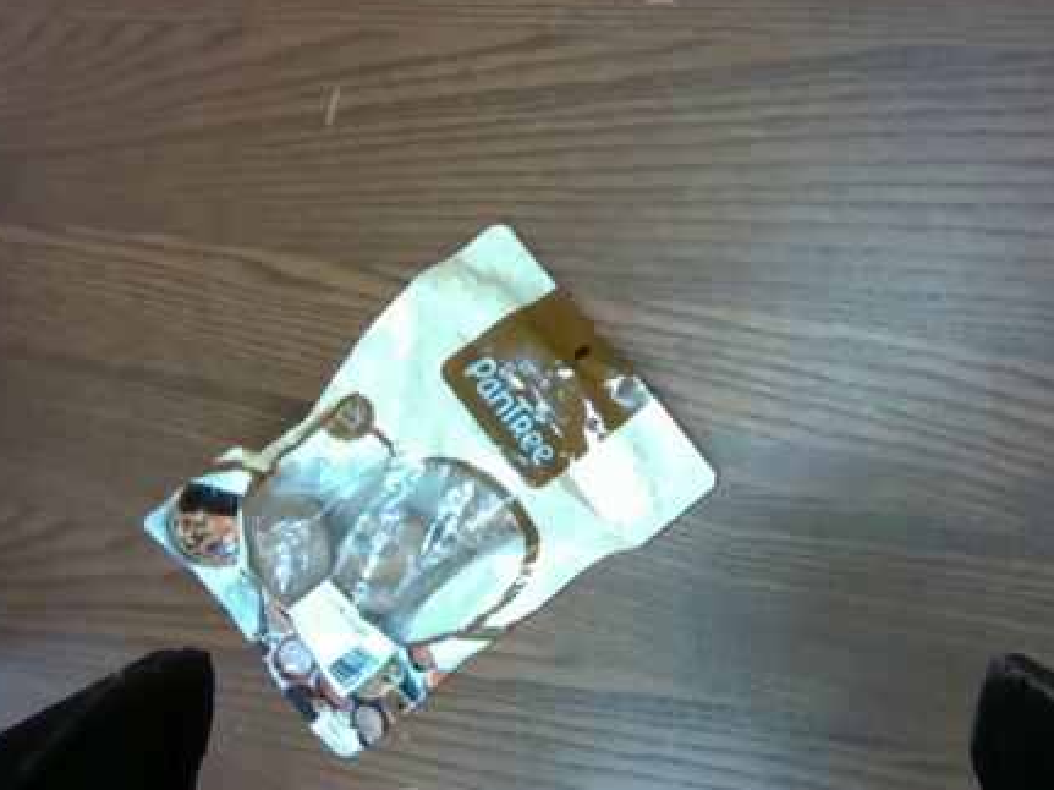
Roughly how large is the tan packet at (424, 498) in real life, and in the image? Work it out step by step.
True size ≈ 22.1 cm
Edges: (254, 639), (611, 345)
Apparent size = √((611 − 254)² + (639 − 345)²) = 462 px
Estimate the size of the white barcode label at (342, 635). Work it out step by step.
True size ≈ 4.7 cm
Edges: (311, 592), (370, 673)
Apparent size = √((370 − 311)² + (673 − 592)²) = 100 px
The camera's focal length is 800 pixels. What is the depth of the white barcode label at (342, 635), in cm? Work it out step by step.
Depth = focal length × true size ÷ apparent size = 800 × 4.7 ÷ 100 = 37.6 cm
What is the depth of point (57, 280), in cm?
45.8
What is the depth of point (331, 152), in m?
0.41
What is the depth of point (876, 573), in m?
0.32
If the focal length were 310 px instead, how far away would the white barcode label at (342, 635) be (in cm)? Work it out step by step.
Depth = focal length × true size ÷ apparent size = 310 × 4.7 ÷ 100 = 14.6 cm
